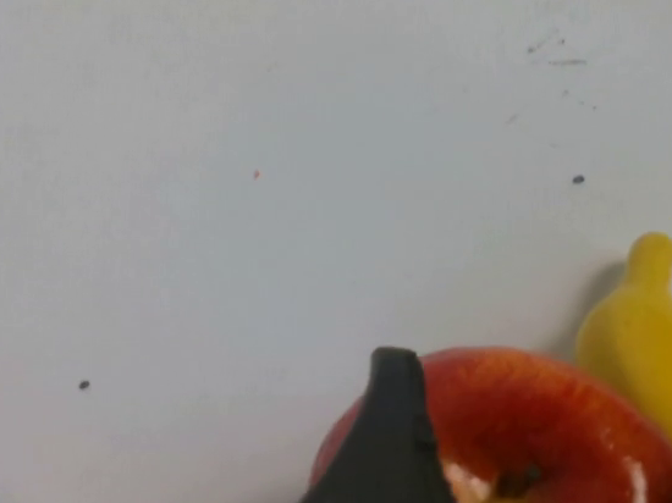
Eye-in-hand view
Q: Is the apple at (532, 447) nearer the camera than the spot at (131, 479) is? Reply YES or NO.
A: YES
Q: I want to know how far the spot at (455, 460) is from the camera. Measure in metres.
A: 0.139 metres
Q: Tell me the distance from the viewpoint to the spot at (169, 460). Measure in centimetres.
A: 21.5 centimetres
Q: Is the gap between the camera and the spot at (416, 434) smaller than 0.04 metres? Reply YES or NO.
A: NO
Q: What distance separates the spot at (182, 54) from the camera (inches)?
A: 12.3 inches
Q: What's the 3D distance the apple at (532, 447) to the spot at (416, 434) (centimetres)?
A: 6.2 centimetres
